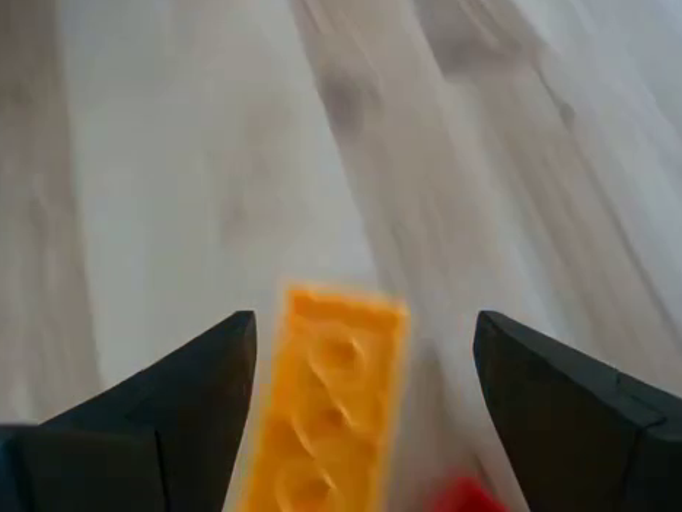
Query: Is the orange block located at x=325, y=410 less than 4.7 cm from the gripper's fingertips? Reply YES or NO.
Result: YES
